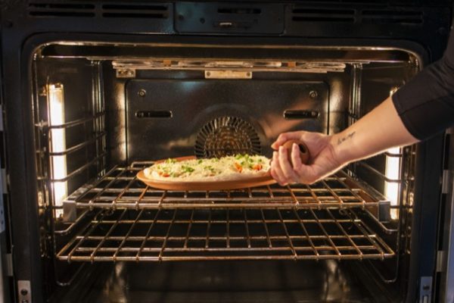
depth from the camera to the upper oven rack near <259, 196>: 141 cm
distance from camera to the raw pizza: 140 cm
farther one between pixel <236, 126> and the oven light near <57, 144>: pixel <236, 126>
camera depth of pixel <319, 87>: 147 cm
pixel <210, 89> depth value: 148 cm
